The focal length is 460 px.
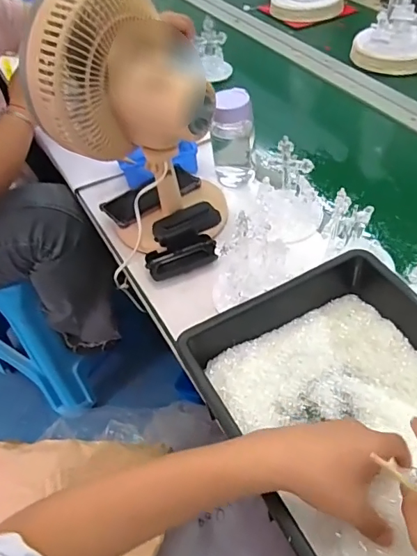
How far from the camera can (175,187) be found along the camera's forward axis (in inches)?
30.03

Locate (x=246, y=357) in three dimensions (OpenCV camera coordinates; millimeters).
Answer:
(48, 100, 564)

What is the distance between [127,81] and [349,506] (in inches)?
22.74

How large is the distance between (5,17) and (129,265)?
2.286ft

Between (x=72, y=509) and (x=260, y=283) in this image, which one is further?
(x=260, y=283)

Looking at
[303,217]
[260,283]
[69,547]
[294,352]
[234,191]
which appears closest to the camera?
[69,547]

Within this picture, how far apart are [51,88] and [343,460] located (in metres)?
0.56

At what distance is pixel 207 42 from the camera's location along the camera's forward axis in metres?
1.14

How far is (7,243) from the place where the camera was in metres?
0.94

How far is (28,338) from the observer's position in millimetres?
1288

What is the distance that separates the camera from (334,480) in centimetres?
35.7

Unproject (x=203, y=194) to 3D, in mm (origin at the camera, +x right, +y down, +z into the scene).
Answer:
(-6, -145, 831)

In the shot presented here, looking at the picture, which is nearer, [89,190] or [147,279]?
[147,279]

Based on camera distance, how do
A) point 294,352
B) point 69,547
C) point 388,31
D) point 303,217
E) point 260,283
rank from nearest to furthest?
point 69,547 → point 294,352 → point 260,283 → point 303,217 → point 388,31

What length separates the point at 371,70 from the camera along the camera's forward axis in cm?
113.9

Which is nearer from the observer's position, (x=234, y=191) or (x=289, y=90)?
(x=234, y=191)

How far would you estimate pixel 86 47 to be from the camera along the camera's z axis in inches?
23.31

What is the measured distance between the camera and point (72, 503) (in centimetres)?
38.0

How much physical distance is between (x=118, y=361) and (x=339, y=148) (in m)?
0.94

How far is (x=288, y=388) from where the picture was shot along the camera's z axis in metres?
0.55

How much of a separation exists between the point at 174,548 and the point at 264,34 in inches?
53.22

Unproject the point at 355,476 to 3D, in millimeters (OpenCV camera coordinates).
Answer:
(120, 162, 358)

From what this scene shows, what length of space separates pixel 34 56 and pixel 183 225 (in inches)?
11.60
